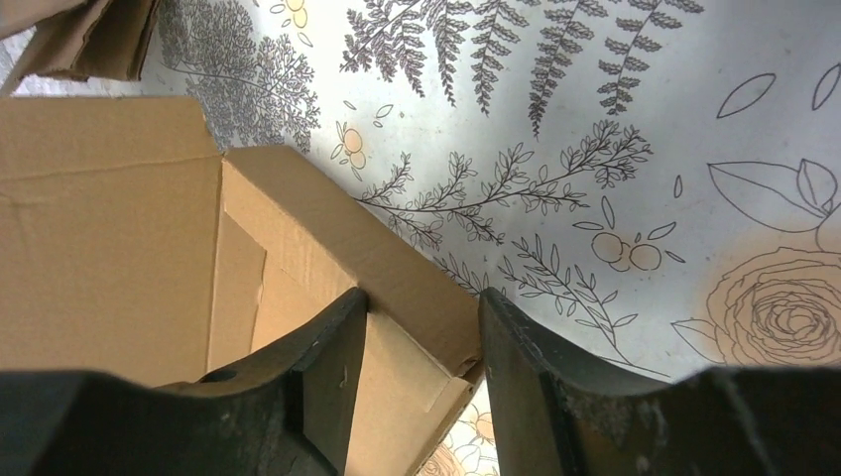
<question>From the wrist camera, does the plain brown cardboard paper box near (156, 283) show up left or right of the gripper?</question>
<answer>Left.</answer>
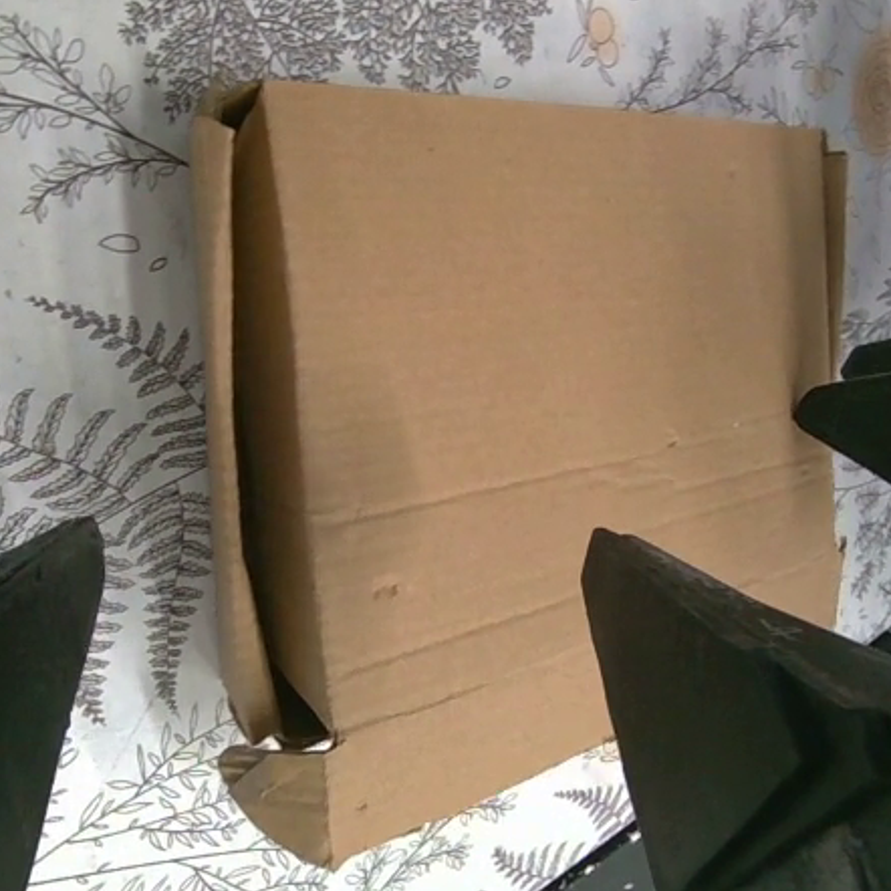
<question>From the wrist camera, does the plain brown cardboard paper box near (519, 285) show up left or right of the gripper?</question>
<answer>Right.</answer>
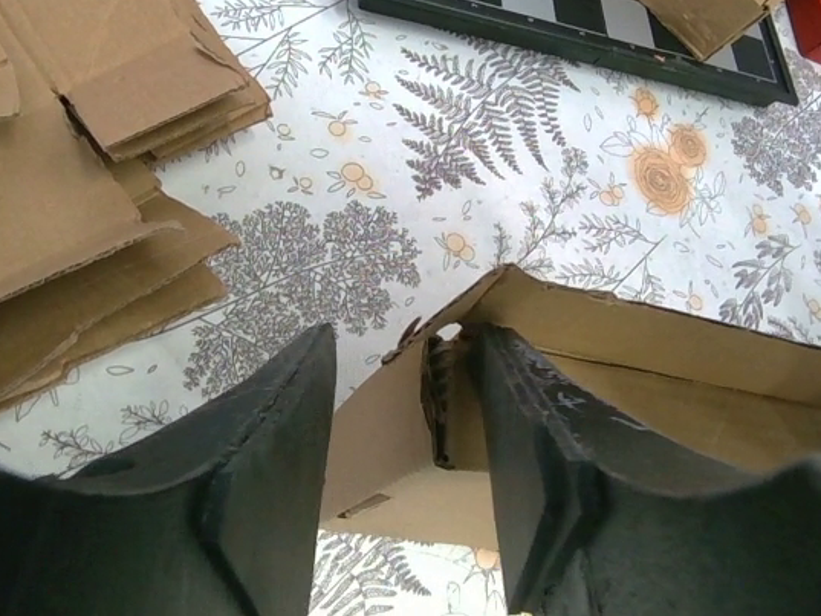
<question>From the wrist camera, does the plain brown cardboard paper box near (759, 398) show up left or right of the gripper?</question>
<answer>Right.</answer>
